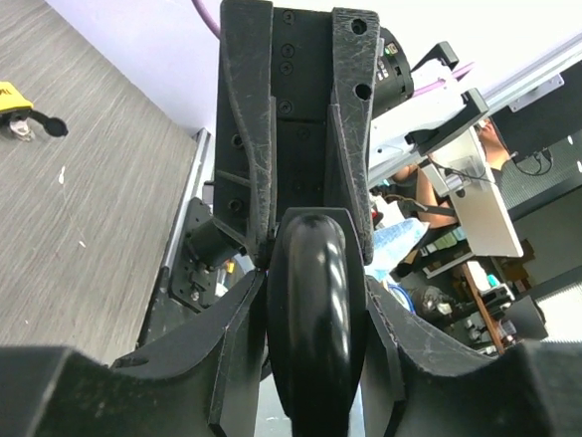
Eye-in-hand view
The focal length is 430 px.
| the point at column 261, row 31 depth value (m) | 0.186 |
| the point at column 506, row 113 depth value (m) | 0.937 |
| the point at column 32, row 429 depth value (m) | 0.032 |
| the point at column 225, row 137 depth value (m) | 0.191 |
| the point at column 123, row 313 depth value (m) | 0.478 |
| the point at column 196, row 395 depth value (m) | 0.061 |
